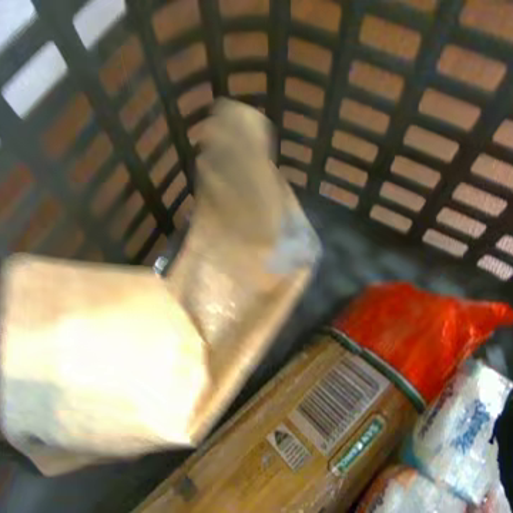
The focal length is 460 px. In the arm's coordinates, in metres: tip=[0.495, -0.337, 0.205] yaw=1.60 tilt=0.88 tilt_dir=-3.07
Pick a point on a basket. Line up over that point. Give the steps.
Basket: pixel (493, 123)
Where the gripper would land: (268, 446)
Gap right in the image ≈ 0.095 m
Gap up in the image ≈ 0.122 m
Image right, in the arm's axes = (cos(yaw), sin(yaw)) = (cos(1.60), sin(1.60)) = (-0.029, 1.000)
Image up, in the arm's axes = (-sin(yaw), cos(yaw)) = (-1.000, -0.029)
Move = gap right × image right + gap up × image up = 0.095 × (-0.029, 1.000) + 0.122 × (-1.000, -0.029) = (-0.125, 0.091) m
New position = tip + move = (0.495, -0.337) + (-0.125, 0.091) = (0.370, -0.246) m
Distance to move = √((-0.125)² + 0.091²) = 0.155 m
Lined up to begin with (within 0.02 m)? 0.155 ≥ 0.02, so no
